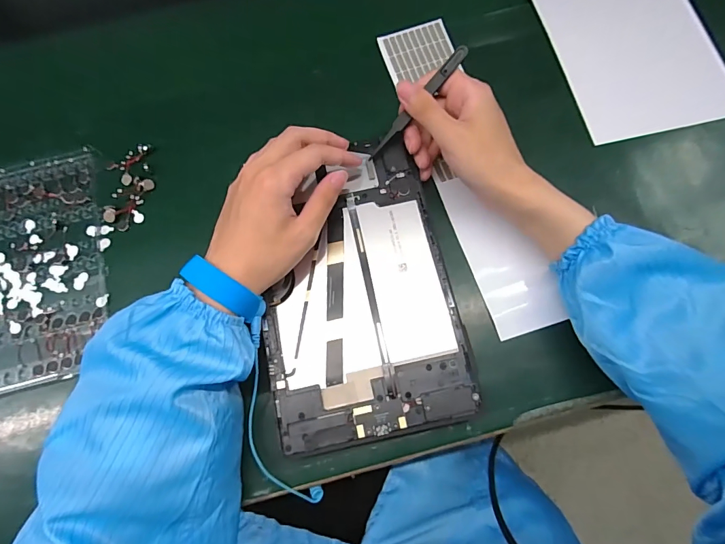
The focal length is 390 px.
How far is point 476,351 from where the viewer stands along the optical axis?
0.32m

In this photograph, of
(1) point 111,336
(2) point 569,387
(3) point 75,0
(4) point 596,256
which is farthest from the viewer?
(3) point 75,0

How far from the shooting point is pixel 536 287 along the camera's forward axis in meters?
0.32

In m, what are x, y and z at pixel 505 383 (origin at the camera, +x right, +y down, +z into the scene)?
(0.114, 0.089, 0.313)

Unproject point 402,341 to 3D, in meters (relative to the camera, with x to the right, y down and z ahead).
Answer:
(0.031, 0.053, 0.302)

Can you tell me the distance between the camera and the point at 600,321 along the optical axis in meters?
0.27

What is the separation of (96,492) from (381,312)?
0.21m

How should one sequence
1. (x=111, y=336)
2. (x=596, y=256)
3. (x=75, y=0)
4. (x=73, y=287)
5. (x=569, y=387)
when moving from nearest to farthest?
(x=111, y=336), (x=596, y=256), (x=569, y=387), (x=73, y=287), (x=75, y=0)

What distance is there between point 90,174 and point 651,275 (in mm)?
480

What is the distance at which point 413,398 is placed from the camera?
28.5 centimetres

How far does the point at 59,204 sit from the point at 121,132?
9.7cm

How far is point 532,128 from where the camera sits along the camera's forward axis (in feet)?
1.22

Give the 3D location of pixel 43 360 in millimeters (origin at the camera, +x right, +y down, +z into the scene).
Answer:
(-271, 75, 332)

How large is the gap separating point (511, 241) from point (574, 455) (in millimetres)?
915

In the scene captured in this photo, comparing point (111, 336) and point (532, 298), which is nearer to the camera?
point (111, 336)

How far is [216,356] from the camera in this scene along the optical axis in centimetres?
25.8

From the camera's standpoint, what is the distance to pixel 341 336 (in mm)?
303

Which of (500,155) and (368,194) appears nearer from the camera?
(500,155)

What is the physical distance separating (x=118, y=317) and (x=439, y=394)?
0.739 feet

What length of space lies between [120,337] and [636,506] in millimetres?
1114

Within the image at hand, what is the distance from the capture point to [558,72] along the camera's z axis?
380mm

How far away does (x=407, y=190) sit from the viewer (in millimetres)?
329

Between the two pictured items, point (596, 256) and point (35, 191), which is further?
point (35, 191)
